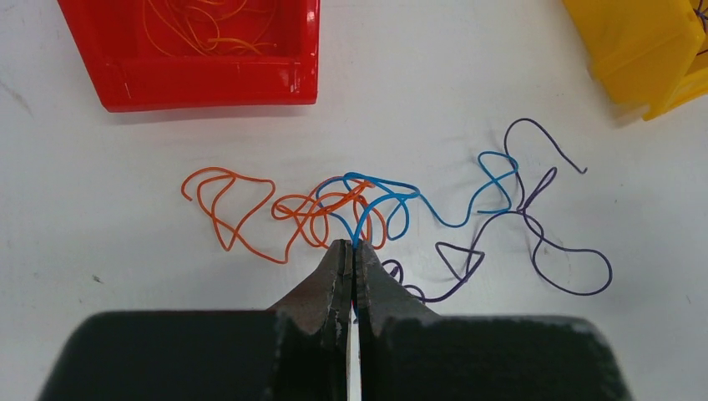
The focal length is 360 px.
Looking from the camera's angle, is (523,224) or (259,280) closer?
(259,280)

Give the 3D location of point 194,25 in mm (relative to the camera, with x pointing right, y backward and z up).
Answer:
(-107, -236, 119)

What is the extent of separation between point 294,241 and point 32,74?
194 mm

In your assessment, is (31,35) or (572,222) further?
(572,222)

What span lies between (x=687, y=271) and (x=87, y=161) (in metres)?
0.469

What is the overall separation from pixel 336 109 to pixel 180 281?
0.156 meters

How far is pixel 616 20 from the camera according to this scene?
29.3cm

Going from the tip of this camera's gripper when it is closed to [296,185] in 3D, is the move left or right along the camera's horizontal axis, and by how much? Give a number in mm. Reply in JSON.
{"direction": "left", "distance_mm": 39}

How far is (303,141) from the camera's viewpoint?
0.254m

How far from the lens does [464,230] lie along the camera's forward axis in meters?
0.268

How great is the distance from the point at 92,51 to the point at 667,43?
15.09 inches

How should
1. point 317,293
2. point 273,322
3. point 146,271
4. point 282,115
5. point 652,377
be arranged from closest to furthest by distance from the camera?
point 273,322 → point 317,293 → point 146,271 → point 282,115 → point 652,377

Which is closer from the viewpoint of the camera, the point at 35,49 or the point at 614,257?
the point at 35,49

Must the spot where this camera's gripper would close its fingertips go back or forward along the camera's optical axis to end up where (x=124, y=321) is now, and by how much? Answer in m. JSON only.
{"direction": "back", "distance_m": 0.116}

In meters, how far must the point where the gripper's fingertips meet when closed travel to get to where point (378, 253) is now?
0.104

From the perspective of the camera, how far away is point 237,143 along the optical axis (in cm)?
24.3

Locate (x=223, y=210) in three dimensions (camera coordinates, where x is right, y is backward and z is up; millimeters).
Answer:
(-86, -233, -4)

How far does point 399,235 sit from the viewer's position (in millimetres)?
256

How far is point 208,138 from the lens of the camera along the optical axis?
24.0cm

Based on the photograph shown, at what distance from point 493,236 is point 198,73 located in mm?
228

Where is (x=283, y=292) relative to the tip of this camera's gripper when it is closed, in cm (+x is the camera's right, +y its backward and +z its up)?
(-4.5, -8.3, -3.8)

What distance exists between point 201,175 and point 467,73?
0.726ft

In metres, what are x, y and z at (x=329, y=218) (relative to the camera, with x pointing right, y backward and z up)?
(-0.019, -0.248, -0.009)

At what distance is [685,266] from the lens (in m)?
0.305

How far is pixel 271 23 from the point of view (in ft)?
0.824

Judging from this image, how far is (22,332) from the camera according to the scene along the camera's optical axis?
0.198m

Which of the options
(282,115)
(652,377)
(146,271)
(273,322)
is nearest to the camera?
(273,322)
